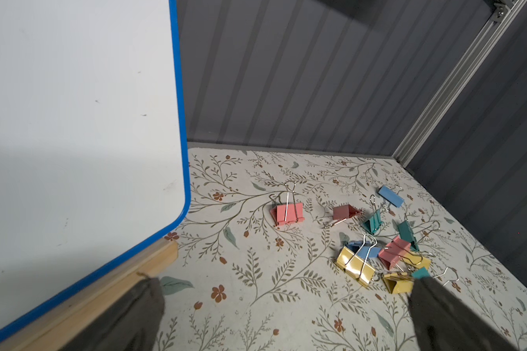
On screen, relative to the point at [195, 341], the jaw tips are higher.
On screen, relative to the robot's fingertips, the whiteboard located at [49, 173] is higher.
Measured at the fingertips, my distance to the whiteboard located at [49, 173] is 134 millimeters.
